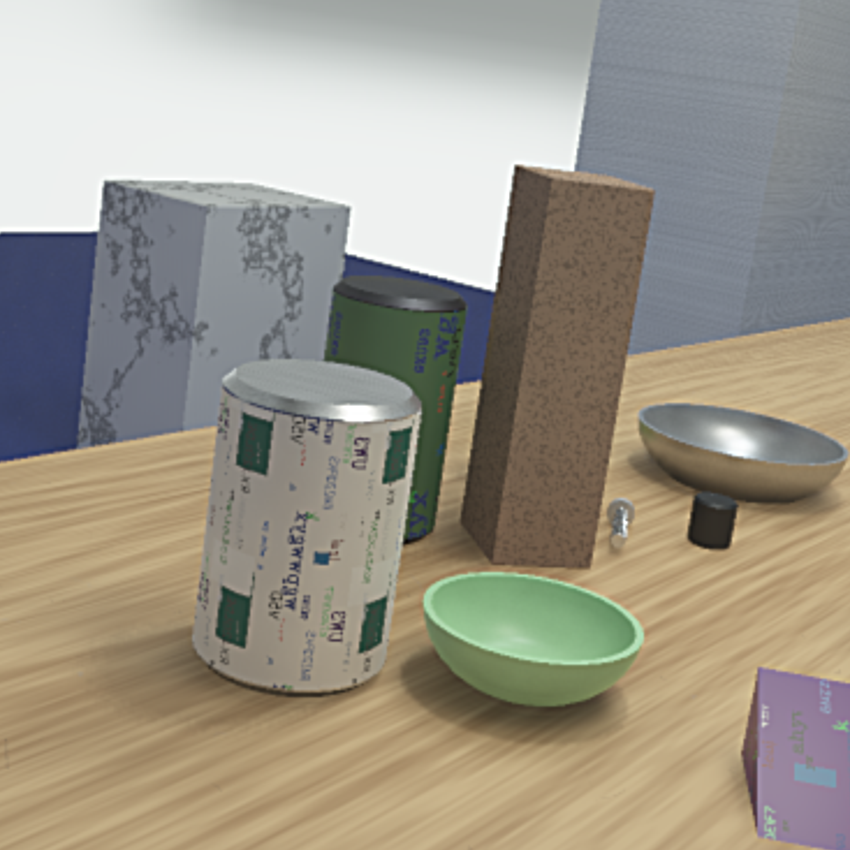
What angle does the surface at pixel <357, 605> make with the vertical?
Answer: 0°.
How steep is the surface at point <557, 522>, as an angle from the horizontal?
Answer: 90°.
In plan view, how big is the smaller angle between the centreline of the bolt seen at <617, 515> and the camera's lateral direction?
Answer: 80°.
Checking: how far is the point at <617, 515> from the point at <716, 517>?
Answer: 52 mm.
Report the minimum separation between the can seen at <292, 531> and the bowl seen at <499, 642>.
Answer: 12 mm.
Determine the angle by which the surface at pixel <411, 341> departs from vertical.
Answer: 0°.
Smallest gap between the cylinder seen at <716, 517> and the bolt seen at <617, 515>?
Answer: 29 mm.
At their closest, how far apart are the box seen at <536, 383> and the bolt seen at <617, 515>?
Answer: 19 mm.
